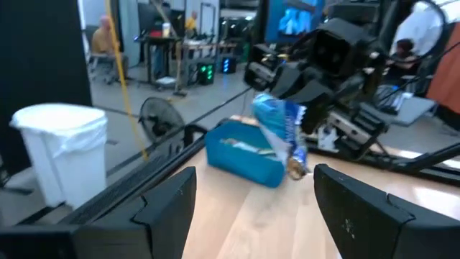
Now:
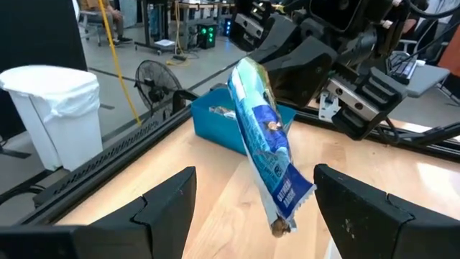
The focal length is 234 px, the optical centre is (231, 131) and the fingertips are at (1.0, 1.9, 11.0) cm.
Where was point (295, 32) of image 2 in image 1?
[300, 77]
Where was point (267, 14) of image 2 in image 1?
[275, 63]
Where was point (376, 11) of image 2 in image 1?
[360, 61]
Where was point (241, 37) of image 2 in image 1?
[253, 80]
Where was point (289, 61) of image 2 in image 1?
[297, 99]
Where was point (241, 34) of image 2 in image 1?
[253, 77]
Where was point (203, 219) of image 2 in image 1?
[222, 239]
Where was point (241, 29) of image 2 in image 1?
[253, 74]
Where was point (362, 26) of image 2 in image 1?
[351, 72]
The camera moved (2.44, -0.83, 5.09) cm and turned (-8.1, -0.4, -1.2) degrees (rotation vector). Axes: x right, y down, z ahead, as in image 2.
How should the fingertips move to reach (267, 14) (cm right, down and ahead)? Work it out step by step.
In image 1: (275, 63)
Lens distortion: small
With the camera's turn undone = (275, 63) rotated by (8.1, 0.4, 1.2) degrees = (281, 26)
Disparity in x = 281 - 267 = 14 px
Pixels from centre = 281 - 231 = 50 px
Depth = (focal length * move right - pixels from centre * move ahead) / disparity = (234 * 2.44 - 50 * 5.09) / 14 = (570.96 - 254.5) / 14 = 316.46 / 14 = 22.6 cm
Right of the camera ≈ 3.4 cm
Down from the camera ≈ -11.5 cm
From the fingertips = (right, down, depth) - fingertips = (3.4, -11.5, 22.6) - (1.0, 1.9, 11.0) = (2.4, -13.4, 11.6) cm
Between the fingers? no
